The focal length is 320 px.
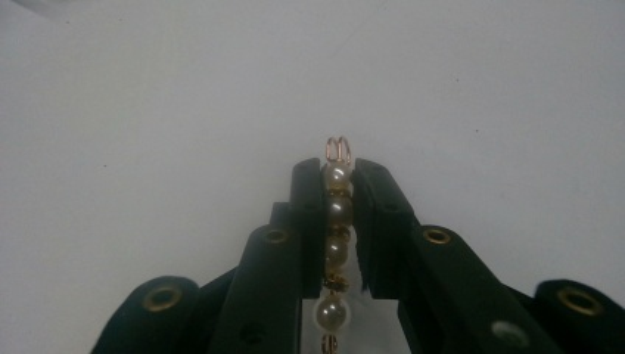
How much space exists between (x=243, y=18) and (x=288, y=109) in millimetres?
99

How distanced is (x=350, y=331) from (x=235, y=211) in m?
0.069

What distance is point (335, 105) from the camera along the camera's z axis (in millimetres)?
169

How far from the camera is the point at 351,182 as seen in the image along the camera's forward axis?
0.100 meters

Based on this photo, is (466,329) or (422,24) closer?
(466,329)

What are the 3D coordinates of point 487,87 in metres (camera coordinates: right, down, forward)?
(0.093, -0.047, 0.169)

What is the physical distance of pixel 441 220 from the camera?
0.422 ft

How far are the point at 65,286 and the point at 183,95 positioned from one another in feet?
0.359

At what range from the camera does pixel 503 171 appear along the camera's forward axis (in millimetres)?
139

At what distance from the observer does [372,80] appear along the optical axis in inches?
7.02

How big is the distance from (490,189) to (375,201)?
8.0cm

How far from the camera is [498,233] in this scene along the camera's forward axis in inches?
4.86

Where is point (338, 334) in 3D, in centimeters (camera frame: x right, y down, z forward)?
(0.7, 4.4, 9.0)

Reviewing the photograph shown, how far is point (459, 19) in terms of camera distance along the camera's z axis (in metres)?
0.205

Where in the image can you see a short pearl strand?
(335, 221)

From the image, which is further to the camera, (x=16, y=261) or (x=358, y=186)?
(x=16, y=261)

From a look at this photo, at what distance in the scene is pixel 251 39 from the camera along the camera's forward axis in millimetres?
209

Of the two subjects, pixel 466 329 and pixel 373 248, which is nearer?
pixel 466 329
